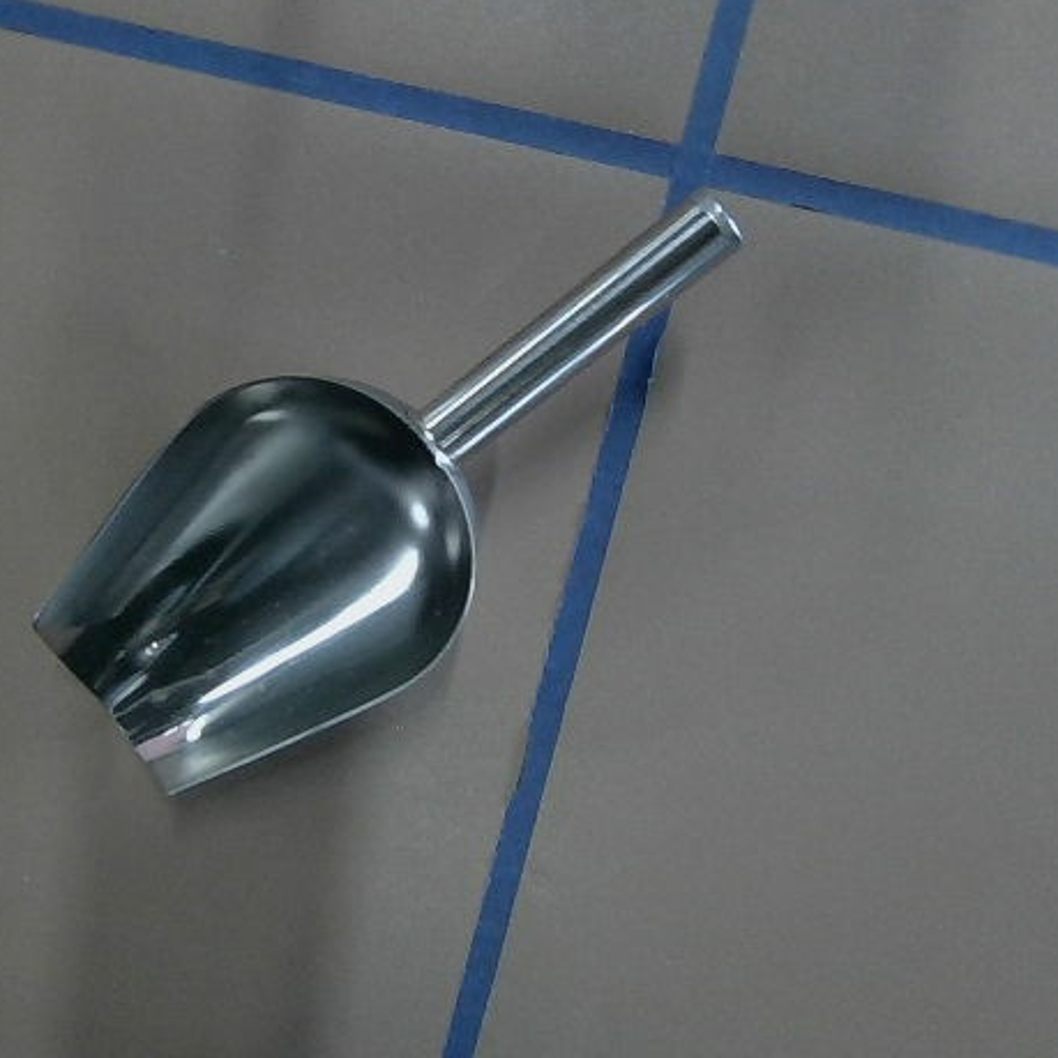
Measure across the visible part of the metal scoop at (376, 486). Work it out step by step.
Physical size ≈ 23.1 cm
Endpoints: (109, 708), (718, 205)
Size in the image = √((718 - 109)² + (708 - 205)²) = 790 px
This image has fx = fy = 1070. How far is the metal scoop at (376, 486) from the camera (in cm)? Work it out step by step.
Distance from the camera = focal length × physical size / size in the image = 1070 × 23.1 / 790 = 31.3 cm
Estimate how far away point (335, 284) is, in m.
0.328
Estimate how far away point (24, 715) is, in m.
0.351
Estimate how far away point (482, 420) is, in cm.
28.3
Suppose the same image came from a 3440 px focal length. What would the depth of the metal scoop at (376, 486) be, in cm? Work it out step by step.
Distance from the camera = focal length × physical size / size in the image = 3440 × 23.1 / 790 = 100.6 cm
